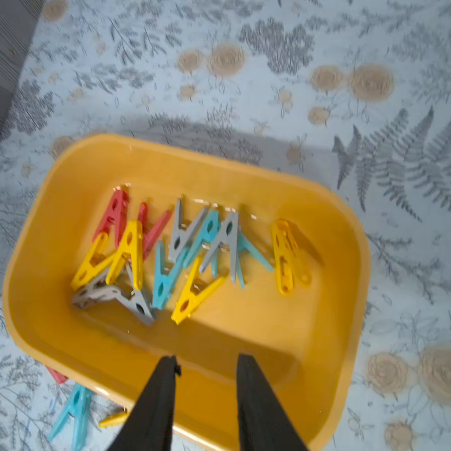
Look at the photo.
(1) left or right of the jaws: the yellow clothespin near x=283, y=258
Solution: right
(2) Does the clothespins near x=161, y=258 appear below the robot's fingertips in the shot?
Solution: no
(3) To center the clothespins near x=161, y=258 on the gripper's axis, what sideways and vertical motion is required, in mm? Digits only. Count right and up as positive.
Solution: (-43, -42)
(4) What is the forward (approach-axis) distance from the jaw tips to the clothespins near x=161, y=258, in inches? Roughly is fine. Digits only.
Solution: 5
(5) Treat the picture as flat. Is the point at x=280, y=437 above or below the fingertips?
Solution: below
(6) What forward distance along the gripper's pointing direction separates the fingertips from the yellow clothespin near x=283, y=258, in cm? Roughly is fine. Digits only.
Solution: 12
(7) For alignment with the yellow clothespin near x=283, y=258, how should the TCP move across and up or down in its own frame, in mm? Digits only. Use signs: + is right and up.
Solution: (65, -33)
